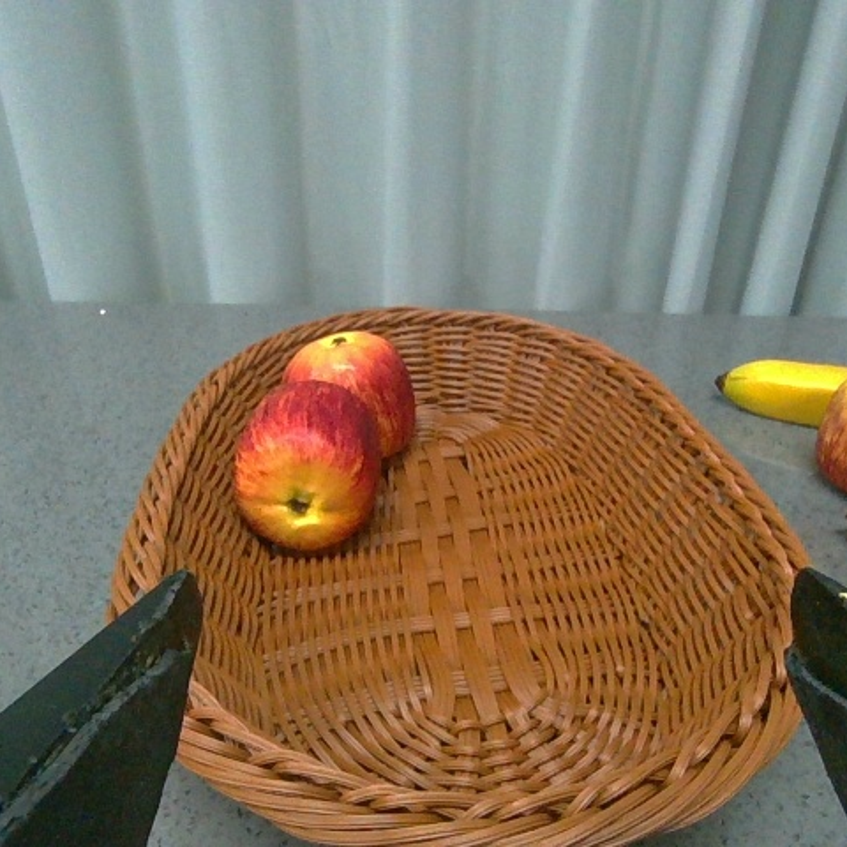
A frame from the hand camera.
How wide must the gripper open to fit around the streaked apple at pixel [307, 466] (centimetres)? 6.3
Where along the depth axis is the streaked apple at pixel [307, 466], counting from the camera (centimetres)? 29.3
